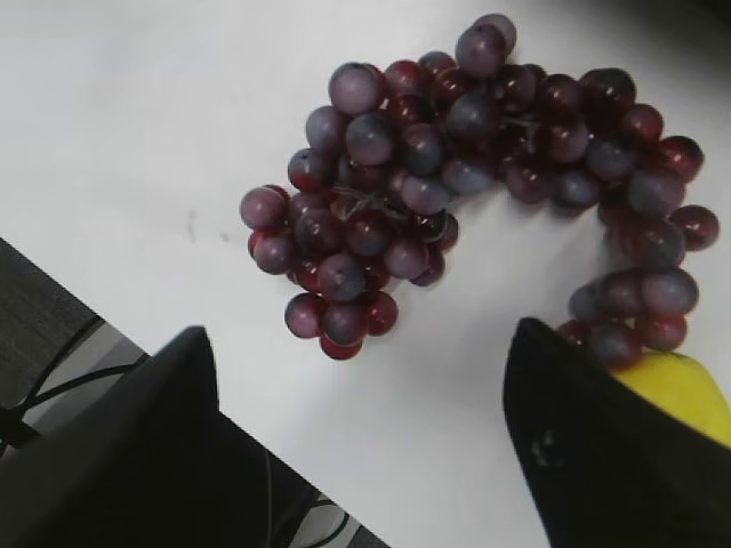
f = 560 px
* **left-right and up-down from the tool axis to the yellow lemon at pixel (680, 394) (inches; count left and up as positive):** (-4.2, -1.9)
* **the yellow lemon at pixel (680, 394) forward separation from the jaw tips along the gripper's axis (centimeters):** 4.9
